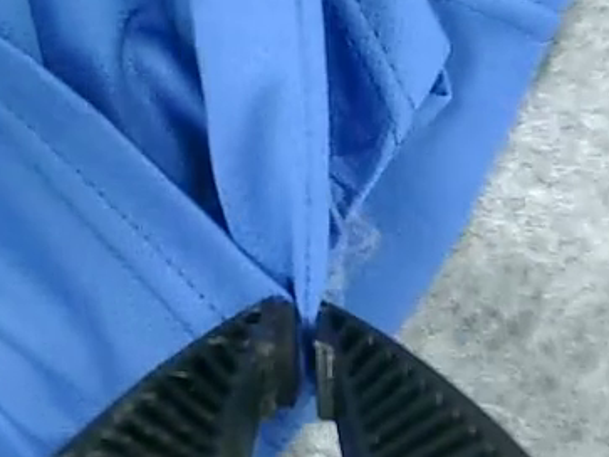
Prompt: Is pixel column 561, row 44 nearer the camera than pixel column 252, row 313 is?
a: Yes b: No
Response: b: No

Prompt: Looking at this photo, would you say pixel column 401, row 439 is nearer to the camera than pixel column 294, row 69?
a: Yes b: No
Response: a: Yes

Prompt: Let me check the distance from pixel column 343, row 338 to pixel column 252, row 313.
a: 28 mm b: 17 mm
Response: b: 17 mm

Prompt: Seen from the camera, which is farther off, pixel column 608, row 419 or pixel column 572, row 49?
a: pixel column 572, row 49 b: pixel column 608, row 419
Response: b: pixel column 608, row 419

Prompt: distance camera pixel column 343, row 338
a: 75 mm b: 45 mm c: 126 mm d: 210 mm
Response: c: 126 mm

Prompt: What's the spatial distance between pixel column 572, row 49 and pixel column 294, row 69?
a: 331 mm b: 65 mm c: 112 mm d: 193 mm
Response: b: 65 mm

